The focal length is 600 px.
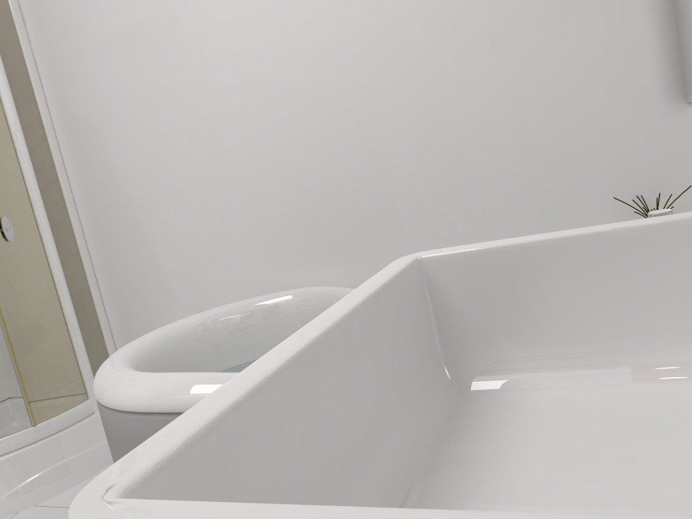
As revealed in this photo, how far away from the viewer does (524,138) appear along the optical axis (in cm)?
200

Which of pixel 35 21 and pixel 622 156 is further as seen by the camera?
pixel 35 21

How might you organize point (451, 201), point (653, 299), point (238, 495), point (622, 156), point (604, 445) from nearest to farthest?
point (238, 495) < point (604, 445) < point (653, 299) < point (622, 156) < point (451, 201)

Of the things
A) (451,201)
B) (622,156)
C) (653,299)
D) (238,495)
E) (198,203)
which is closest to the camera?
(238,495)

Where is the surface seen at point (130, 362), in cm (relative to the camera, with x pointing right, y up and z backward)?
(-65, -31, -181)

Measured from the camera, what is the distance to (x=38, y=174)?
103 inches

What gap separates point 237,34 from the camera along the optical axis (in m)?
2.31

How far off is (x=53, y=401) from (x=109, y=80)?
4.58 feet

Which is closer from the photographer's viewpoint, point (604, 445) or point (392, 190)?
point (604, 445)

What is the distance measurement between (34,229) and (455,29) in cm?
190

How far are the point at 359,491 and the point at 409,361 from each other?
0.22 m

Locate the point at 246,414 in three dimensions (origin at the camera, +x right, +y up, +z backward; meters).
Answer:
(-0.07, -0.11, -0.43)

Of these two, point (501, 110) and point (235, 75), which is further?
point (235, 75)

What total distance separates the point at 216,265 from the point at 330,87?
0.91 m

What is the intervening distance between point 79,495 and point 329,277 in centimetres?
207

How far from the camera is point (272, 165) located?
238 centimetres

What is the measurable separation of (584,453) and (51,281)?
2.51m

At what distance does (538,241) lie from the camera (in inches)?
30.8

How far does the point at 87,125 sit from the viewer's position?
269 centimetres

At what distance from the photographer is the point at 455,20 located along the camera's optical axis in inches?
78.9

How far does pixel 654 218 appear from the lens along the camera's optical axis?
29.3 inches

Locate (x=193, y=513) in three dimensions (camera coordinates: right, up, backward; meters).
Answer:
(-0.07, -0.12, -0.28)

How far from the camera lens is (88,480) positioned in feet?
8.50
